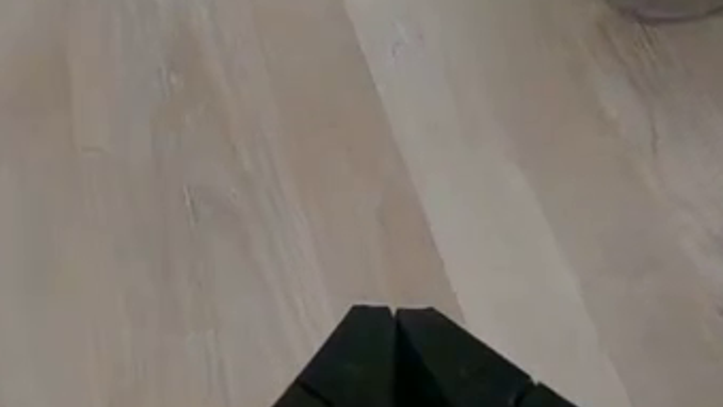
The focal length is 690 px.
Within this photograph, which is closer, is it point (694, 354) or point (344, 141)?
point (694, 354)

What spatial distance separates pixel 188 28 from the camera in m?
0.34

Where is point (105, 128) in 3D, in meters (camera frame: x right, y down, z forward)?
(-0.119, -0.035, 0.314)

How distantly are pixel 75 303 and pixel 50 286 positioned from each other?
0.56 inches

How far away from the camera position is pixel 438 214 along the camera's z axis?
29.3cm

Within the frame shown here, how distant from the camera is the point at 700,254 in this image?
11.16 inches

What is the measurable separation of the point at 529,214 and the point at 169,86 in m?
0.18

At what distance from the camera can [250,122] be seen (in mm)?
315

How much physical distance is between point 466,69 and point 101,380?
0.21m

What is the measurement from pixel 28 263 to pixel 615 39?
285 mm

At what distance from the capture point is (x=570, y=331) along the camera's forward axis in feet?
0.88

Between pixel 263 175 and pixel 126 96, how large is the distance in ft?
0.27

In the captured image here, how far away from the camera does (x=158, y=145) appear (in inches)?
12.19

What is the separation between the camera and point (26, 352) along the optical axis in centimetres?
26.4

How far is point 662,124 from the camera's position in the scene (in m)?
0.31

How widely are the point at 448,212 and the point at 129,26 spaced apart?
0.615 feet

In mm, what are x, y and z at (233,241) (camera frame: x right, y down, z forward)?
(-54, 16, 287)

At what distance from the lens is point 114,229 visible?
0.29 meters

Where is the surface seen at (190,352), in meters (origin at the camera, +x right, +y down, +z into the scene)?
(-0.066, 0.058, 0.264)

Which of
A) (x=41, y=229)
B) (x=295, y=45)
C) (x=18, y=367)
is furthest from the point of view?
(x=295, y=45)

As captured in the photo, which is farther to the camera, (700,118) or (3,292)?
(700,118)

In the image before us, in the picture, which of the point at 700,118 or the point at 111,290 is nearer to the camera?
the point at 111,290

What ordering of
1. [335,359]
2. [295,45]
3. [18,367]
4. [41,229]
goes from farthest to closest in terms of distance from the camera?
[295,45], [41,229], [18,367], [335,359]
